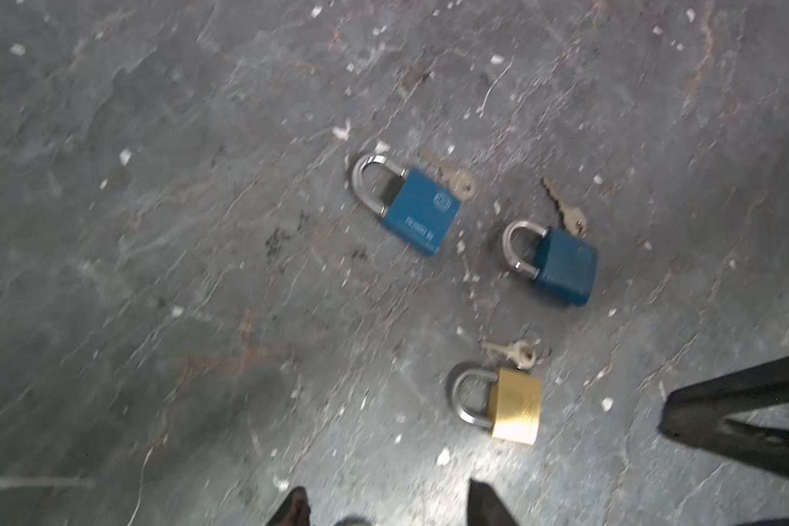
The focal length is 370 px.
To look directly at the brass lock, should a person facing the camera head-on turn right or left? left
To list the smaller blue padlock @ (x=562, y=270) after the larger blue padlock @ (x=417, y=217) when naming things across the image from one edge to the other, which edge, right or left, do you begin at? left
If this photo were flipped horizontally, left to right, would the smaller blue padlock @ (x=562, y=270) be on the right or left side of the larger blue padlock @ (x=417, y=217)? left
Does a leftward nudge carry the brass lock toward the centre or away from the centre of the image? toward the centre
